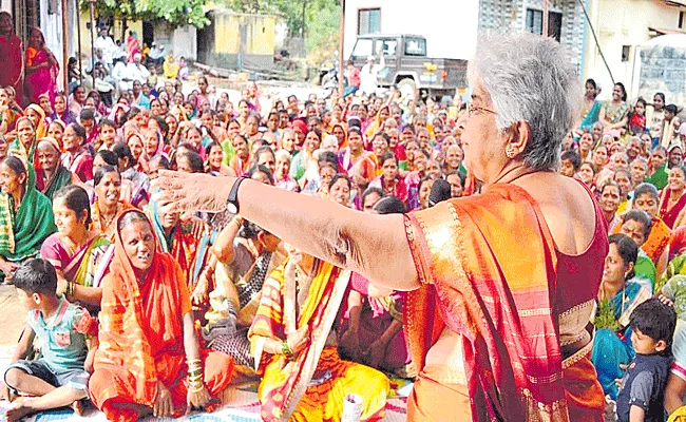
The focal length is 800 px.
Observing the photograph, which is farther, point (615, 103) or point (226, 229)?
point (615, 103)

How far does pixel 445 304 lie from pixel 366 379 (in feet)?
6.45

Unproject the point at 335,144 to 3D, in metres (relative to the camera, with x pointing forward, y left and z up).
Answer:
(7.40, 0.07, 0.62)

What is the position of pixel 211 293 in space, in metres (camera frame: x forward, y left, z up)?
(3.93, 0.65, -0.41)

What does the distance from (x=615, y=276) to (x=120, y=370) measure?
2144 mm

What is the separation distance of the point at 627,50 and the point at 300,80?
6.78 meters

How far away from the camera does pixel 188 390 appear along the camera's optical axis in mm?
3287

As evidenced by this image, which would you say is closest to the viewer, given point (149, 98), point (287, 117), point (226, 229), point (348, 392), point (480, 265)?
point (480, 265)

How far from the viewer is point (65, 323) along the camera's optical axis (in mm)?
3289

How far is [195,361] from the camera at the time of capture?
3.24m

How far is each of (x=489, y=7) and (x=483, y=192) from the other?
14.3m

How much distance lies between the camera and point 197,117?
9438 millimetres

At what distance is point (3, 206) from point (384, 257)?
4317 millimetres

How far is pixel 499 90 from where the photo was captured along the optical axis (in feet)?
4.50

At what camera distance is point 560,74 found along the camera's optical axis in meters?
1.38

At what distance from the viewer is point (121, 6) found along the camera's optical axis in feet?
41.2

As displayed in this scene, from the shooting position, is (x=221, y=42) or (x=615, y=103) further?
(x=221, y=42)

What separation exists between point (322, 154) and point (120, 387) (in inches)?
126

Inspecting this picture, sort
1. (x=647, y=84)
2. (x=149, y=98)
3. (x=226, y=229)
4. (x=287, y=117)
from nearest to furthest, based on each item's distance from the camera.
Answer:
(x=226, y=229), (x=287, y=117), (x=149, y=98), (x=647, y=84)

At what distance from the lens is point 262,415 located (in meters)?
3.17

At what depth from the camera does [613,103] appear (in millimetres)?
9867

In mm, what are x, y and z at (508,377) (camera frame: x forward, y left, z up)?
(1313, -272, -274)

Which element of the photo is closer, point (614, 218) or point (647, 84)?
point (614, 218)
